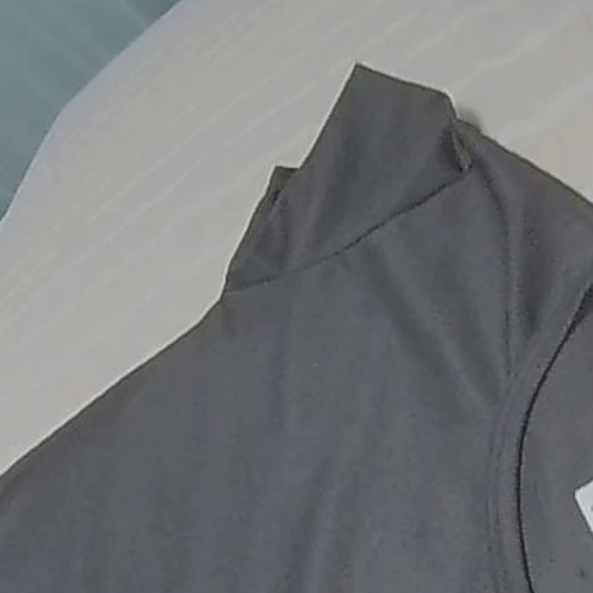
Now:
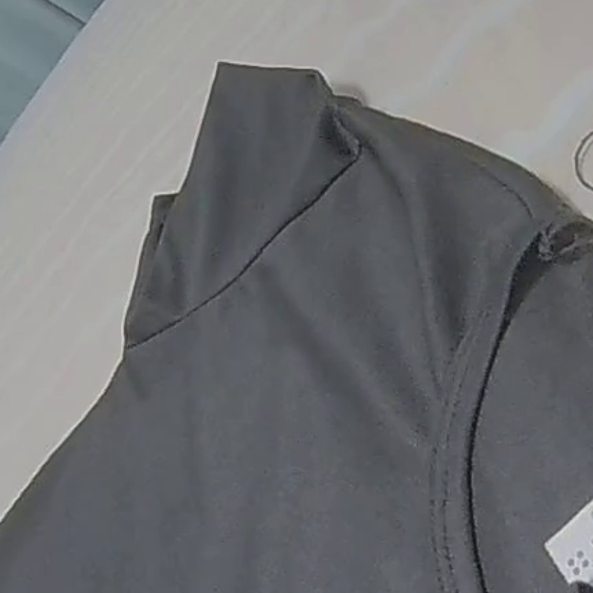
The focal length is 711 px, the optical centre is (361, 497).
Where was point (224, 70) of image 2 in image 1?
[360, 72]
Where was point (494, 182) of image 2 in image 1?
[581, 219]
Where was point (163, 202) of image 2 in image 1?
[282, 173]
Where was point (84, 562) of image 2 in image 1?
[153, 465]
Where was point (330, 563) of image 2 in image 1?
[395, 488]
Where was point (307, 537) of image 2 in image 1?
[377, 465]
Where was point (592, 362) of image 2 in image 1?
out of view
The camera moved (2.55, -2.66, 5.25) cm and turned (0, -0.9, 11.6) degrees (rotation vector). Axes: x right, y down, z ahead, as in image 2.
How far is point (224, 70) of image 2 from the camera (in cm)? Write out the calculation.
Match in image 1: (360, 72)
Lens distortion: too large to triangulate
Estimated depth ~ 33.2 cm
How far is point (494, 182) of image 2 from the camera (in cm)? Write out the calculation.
Match in image 1: (581, 219)
Lens distortion: too large to triangulate
Estimated depth ~ 21.0 cm
